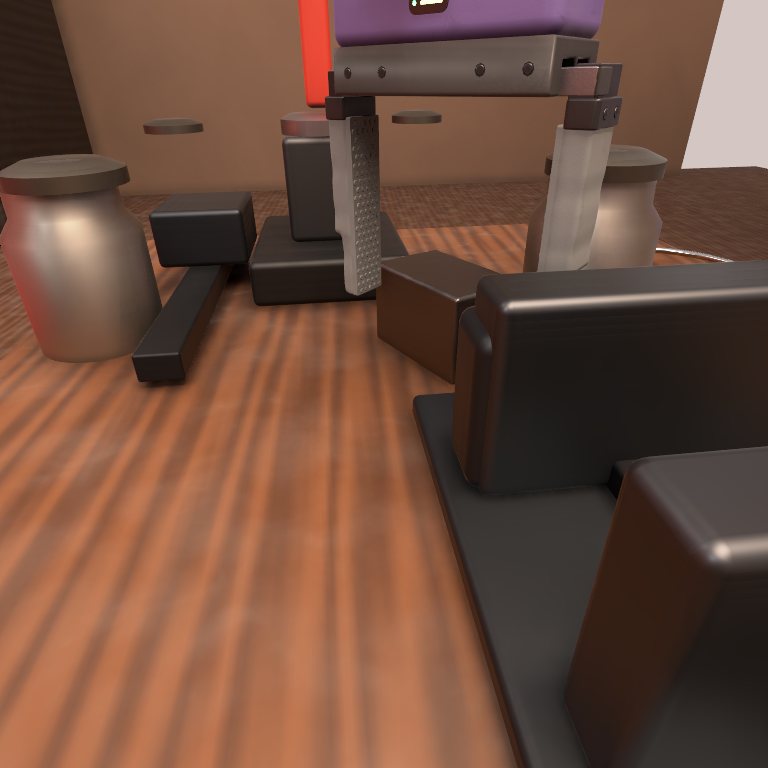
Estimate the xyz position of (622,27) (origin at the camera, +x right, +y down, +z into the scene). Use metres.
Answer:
(0.901, -1.347, 1.976)

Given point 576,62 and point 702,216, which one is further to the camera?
point 702,216

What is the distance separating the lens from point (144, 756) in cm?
15.5

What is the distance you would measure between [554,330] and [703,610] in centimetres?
11.3

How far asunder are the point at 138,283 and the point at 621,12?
2.310m

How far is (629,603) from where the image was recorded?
111mm

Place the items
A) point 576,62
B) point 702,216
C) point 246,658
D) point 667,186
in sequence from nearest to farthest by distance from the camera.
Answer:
point 246,658, point 576,62, point 702,216, point 667,186

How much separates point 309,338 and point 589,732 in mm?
316

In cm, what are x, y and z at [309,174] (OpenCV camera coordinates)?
(-6.5, -18.3, 45.8)

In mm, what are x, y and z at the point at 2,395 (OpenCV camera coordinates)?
(-245, 7, 336)

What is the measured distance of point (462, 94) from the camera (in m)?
0.218

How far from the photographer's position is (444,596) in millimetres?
202

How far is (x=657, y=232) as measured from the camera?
1.157ft

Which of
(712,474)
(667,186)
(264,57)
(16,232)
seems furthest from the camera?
(667,186)

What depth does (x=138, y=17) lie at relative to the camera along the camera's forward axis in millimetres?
1795

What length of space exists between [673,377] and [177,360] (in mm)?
275

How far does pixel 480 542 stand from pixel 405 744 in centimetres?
7.4

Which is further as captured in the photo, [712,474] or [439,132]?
[439,132]

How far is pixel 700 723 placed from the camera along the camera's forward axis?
0.367 feet

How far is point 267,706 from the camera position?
0.167 metres

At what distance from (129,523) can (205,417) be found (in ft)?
0.282

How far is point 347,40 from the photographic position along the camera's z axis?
0.241 meters

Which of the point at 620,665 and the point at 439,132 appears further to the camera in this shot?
the point at 439,132
